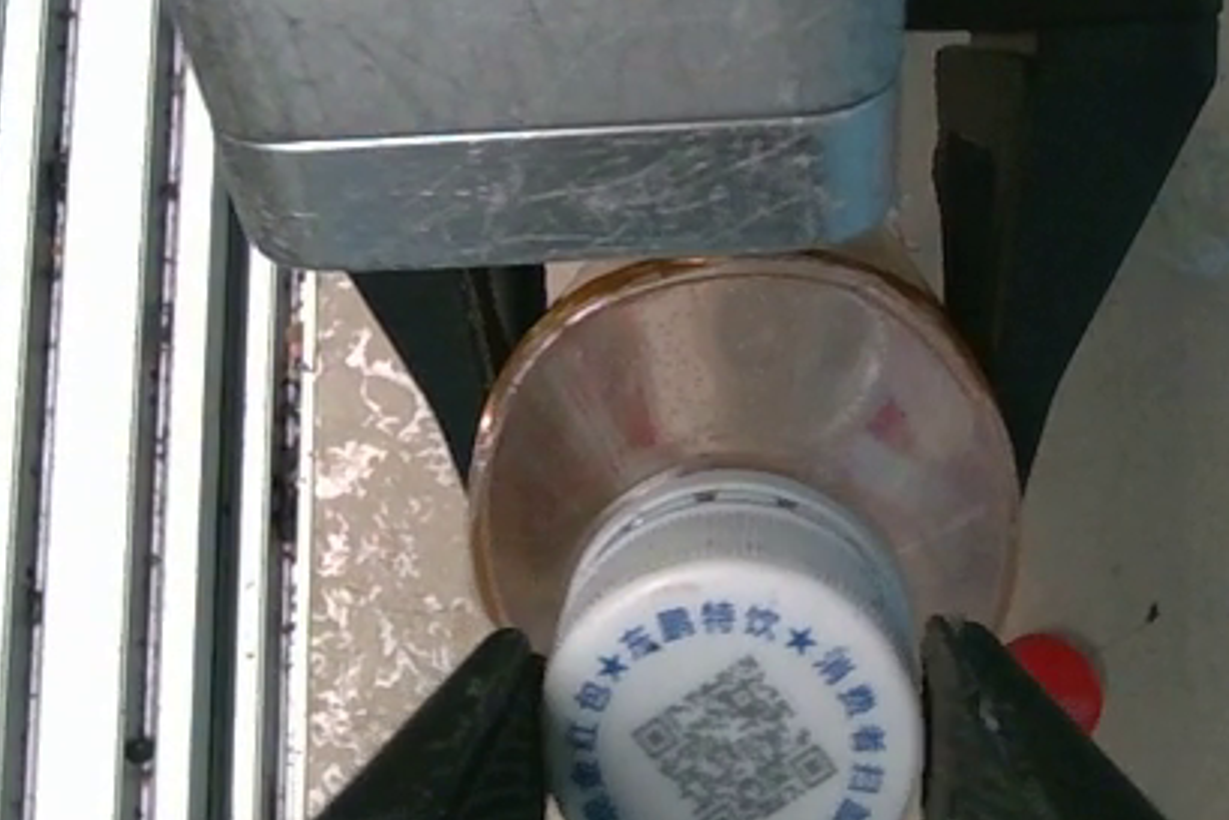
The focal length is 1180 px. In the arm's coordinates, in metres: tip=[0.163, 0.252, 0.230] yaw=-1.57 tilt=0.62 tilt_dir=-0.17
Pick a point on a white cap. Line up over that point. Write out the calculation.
White cap: pixel (731, 731)
Spot straight below the gripper: (733, 679)
Gap right in the image ≈ -0.002 m
Gap up in the image ≈ -0.001 m
Image right, in the arm's axes = (cos(yaw), sin(yaw)) = (cos(-1.57), sin(-1.57)) = (0.001, -1.000)
Image up, in the arm's axes = (-sin(yaw), cos(yaw)) = (1.000, 0.001)
Move = gap right * image right + gap up * image up = -0.002 * (0.001, -1.000) + (-0.001) * (1.000, 0.001) = (-0.001, 0.002) m
Goal = tip + move = (0.163, 0.252) + (-0.001, 0.002) = (0.162, 0.254) m
Length of the move = sqrt((-0.001)^2 + 0.002^2) = 0.002 m
Lined up before the move (within 0.02 m)? 0.002 < 0.02, so yes
